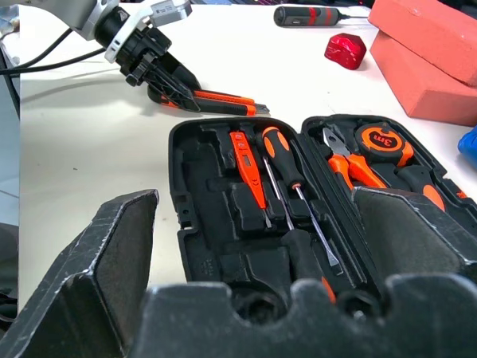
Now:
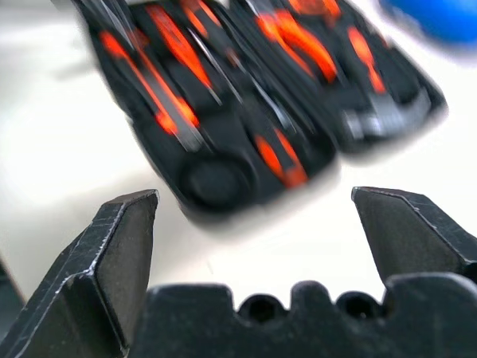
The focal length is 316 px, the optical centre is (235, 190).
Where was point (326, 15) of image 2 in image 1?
[398, 158]
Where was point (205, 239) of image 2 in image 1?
out of view
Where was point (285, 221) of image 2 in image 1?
out of view
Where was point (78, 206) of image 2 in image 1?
hidden
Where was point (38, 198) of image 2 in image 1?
hidden
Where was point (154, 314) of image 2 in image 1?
on the gripper
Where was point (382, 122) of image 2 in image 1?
hidden
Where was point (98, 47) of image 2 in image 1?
[175, 152]
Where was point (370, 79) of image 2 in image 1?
hidden
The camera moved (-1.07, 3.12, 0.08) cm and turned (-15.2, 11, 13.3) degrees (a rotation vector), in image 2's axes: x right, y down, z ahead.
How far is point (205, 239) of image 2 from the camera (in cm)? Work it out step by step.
Match in image 1: out of view, so can't triangulate
Estimated depth: about 21.6 cm
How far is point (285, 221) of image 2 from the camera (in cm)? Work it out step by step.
Match in image 1: out of view, so can't triangulate
Estimated depth: about 23.4 cm
